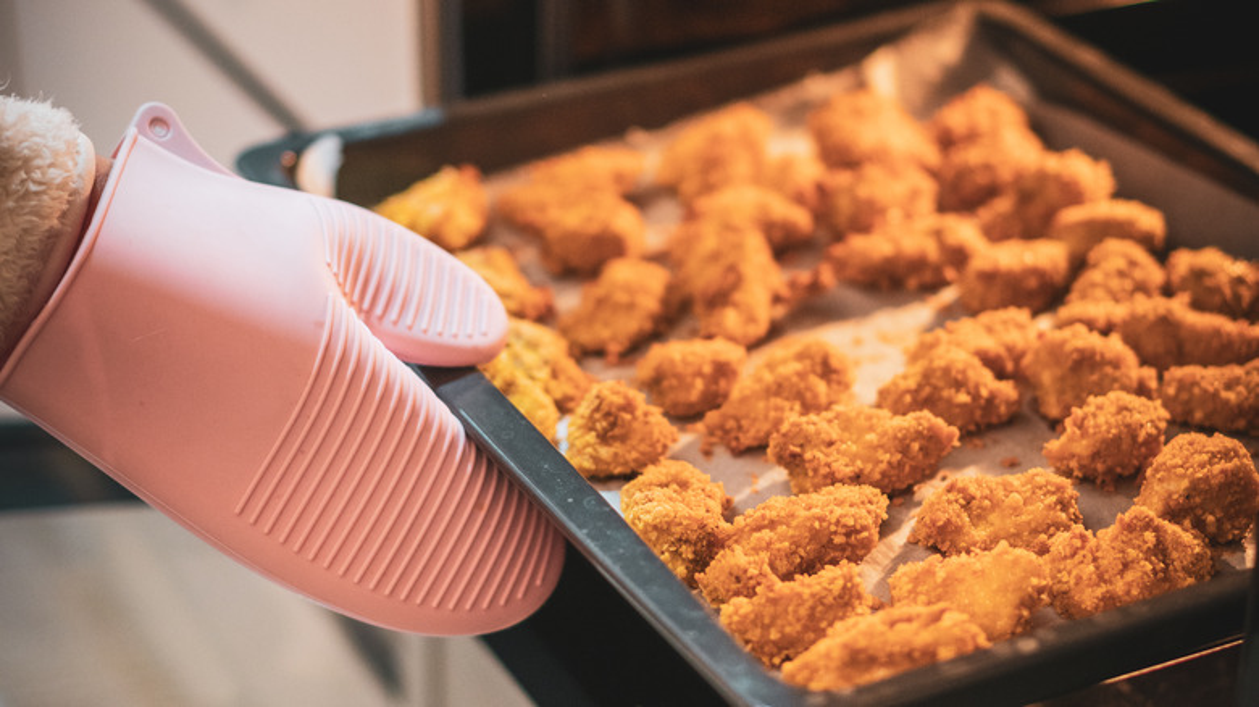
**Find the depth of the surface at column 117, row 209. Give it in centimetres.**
55 centimetres

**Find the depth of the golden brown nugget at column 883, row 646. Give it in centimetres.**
52 centimetres

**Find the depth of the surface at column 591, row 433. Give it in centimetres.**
66 centimetres

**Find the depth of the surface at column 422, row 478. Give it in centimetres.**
60 centimetres

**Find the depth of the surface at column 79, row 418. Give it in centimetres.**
55 centimetres

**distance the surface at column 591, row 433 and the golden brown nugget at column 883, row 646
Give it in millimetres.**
174 millimetres

